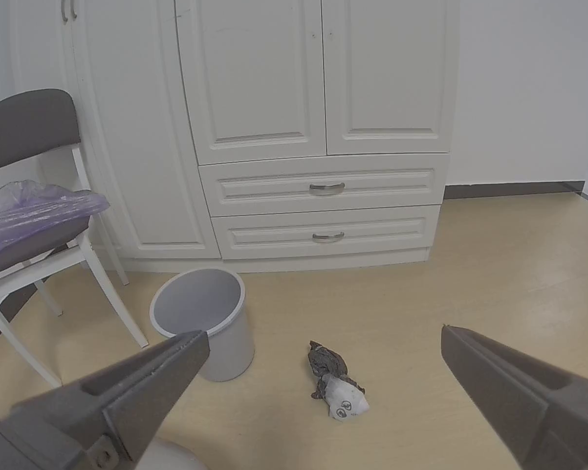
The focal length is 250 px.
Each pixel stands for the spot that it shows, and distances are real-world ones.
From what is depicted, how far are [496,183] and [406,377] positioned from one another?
1.386 m

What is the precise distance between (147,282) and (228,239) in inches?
16.97

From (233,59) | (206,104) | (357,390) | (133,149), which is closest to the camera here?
(357,390)

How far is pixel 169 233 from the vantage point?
903mm

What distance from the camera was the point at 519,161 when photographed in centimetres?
117.9

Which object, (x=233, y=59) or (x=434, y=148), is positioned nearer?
(x=233, y=59)

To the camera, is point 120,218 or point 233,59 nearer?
point 233,59

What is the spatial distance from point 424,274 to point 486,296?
244 mm

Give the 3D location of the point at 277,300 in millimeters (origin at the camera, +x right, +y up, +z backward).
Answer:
(-58, -224, -868)

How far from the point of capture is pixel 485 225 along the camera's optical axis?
1.084 metres

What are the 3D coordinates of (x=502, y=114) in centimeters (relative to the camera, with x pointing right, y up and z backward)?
(116.4, 65.7, -103.5)

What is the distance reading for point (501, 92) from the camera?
38.16 inches

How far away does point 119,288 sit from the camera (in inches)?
37.60

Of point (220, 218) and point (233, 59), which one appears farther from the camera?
point (220, 218)

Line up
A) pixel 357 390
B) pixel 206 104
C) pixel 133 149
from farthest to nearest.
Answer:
1. pixel 133 149
2. pixel 206 104
3. pixel 357 390

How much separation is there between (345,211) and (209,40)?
652 mm

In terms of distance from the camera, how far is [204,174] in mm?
766

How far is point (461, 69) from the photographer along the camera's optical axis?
94.0cm

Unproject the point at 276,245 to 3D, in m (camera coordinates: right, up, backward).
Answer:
(-0.062, -0.039, -0.906)

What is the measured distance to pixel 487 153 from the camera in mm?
1176

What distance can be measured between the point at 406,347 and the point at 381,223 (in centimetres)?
40.7

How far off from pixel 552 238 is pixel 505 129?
0.670m

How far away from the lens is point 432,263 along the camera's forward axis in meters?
0.921
